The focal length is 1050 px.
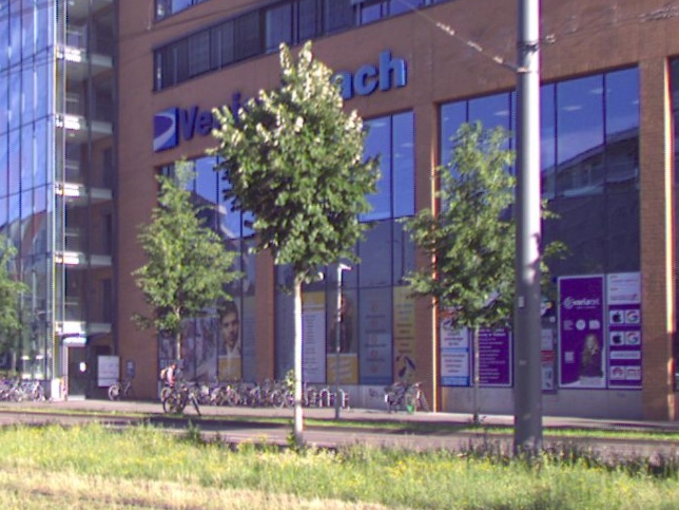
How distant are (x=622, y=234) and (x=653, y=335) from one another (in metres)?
3.17

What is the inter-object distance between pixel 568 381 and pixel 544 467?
1999 centimetres

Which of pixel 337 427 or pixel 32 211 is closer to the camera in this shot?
pixel 337 427

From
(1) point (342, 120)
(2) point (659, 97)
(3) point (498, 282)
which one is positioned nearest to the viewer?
(1) point (342, 120)

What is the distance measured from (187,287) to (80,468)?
707 inches

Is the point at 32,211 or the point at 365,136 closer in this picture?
the point at 365,136

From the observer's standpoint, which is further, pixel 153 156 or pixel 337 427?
pixel 153 156

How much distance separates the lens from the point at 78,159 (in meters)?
52.6

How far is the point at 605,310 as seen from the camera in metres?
34.1

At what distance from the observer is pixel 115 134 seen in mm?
49970

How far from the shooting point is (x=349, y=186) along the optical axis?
56.2 ft

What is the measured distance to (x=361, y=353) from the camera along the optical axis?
3913cm

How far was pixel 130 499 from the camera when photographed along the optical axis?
40.8 ft

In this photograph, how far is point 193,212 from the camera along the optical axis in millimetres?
33709

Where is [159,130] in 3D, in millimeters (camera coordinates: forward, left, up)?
(47168, 8147, 5457)

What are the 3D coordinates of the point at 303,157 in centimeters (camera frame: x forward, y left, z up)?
(1666, 62, 146)

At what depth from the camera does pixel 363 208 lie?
1694cm

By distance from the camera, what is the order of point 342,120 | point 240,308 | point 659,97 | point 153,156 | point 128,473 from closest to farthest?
point 128,473, point 342,120, point 659,97, point 240,308, point 153,156

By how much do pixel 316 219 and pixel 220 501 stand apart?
584 cm

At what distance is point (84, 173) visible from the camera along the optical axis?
171ft

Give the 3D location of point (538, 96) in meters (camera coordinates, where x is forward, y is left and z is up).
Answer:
(16.12, -2.76, 2.19)

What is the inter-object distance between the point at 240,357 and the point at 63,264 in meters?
10.4

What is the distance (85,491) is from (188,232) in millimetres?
21123
